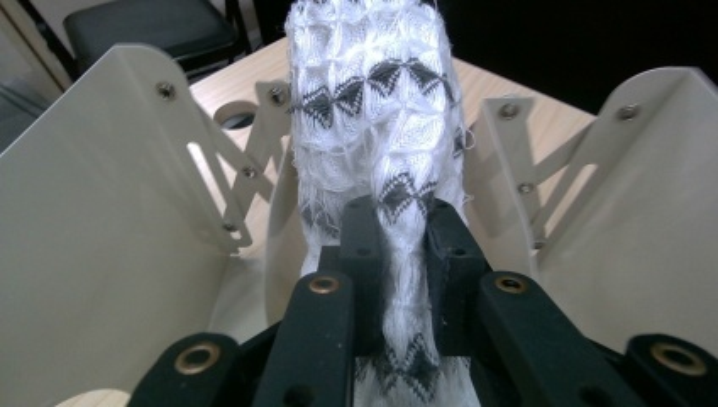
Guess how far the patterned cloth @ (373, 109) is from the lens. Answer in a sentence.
In this image, the depth of the patterned cloth @ (373, 109) is roughly 97 millimetres.
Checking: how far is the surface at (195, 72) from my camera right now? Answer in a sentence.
From where the picture was taken, the surface at (195, 72) is about 1003 millimetres away.
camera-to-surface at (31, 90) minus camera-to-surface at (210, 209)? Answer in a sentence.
The range offset of the surface at (31, 90) beyond the surface at (210, 209) is 971 millimetres.
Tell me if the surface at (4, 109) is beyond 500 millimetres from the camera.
Yes
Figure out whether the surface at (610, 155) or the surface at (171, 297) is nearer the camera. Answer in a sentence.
Comparing the surface at (171, 297) and the surface at (610, 155), the smaller distance from the camera belongs to the surface at (610, 155).
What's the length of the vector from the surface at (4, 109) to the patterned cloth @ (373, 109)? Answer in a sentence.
Taking depth into account, the surface at (4, 109) and the patterned cloth @ (373, 109) are 1564 millimetres apart.
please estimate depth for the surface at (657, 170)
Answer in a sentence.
The z-distance from the camera to the surface at (657, 170) is 165 millimetres.
